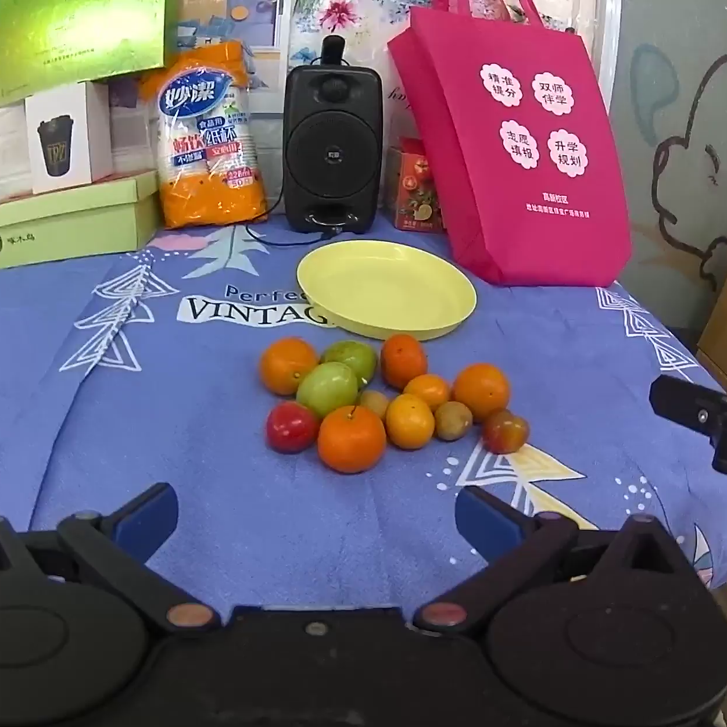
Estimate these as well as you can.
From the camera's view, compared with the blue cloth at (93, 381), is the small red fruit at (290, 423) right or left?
right
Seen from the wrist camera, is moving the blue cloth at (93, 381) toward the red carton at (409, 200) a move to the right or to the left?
right
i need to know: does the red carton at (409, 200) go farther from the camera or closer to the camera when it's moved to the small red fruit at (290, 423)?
closer
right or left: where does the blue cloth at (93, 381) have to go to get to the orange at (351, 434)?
right
